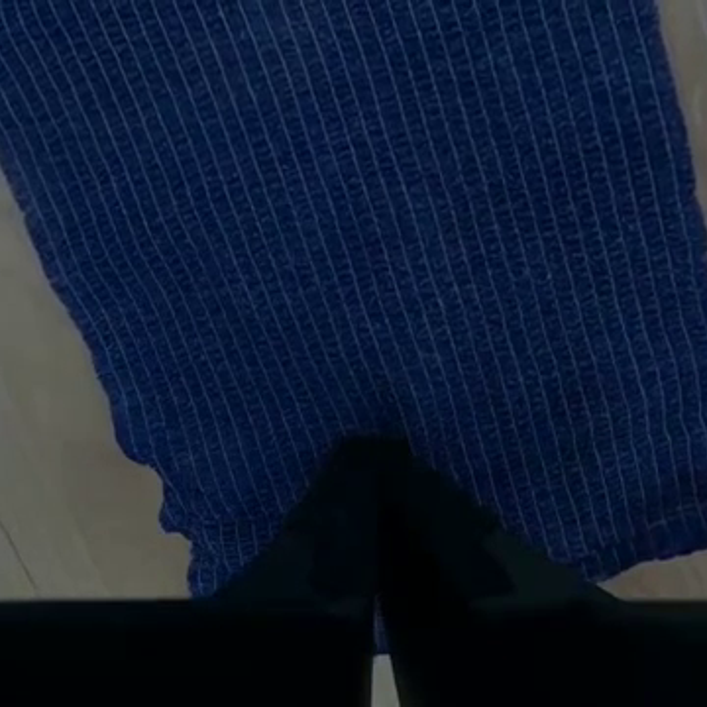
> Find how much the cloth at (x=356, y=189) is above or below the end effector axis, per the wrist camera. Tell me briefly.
4.6cm up.
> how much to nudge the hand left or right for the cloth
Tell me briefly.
0.6cm to the left, roughly.
